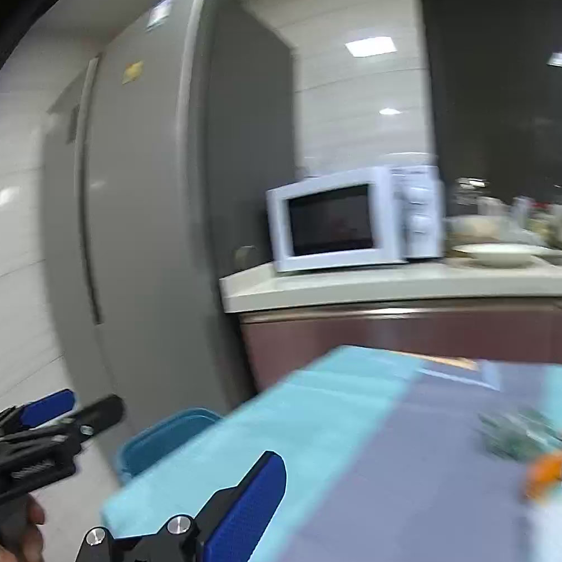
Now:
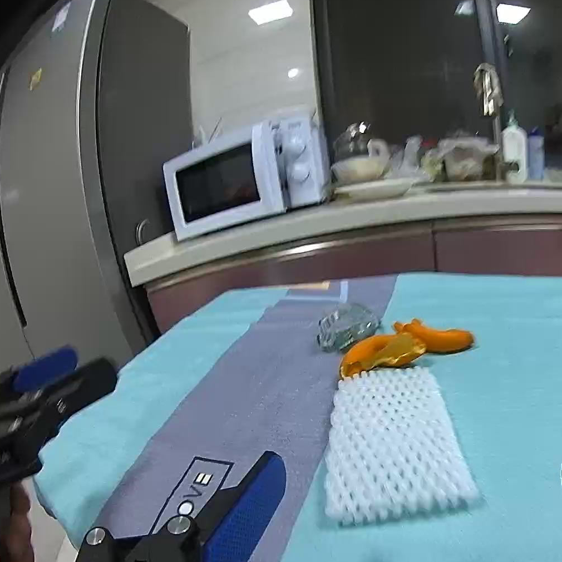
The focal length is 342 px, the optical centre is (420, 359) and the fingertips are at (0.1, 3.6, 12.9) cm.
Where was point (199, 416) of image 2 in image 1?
[354, 515]
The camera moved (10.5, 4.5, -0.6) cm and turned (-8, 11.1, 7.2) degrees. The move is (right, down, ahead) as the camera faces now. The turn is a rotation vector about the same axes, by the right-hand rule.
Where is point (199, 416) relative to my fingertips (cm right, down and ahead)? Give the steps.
Same point in image 1: (354, 515)
Lens distortion: too large to triangulate
Depth ≈ 24.5 cm
Right of the camera ≈ -18.9 cm
Down from the camera ≈ 4.8 cm
Offset = (right, down, depth) − fingertips = (-18.9, 4.8, 24.5) − (0.1, 3.6, 12.9) = (-19.0, 1.2, 11.6) cm
Between the fingers? no
